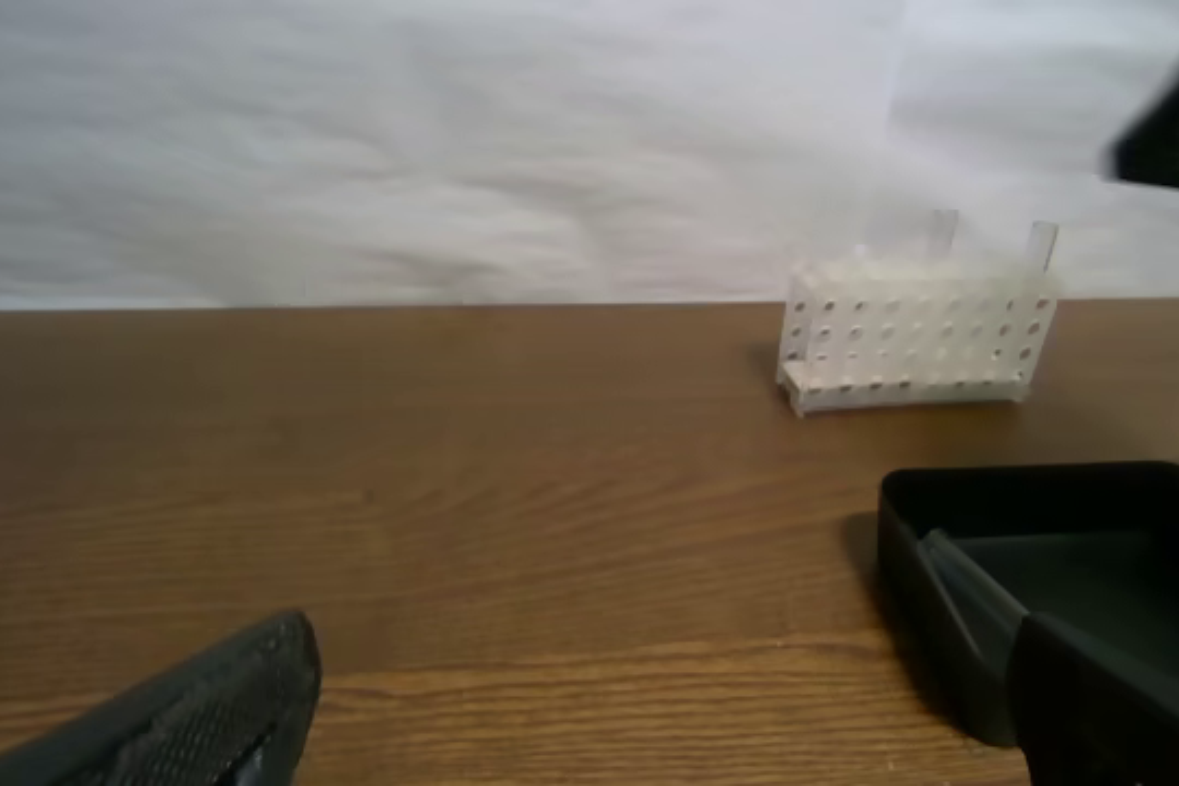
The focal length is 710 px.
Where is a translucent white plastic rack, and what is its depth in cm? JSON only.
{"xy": [913, 330], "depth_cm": 47.5}
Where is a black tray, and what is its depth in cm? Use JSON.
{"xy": [1121, 546], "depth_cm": 38.0}
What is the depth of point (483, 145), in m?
0.556
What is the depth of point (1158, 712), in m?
0.069
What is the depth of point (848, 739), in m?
0.277
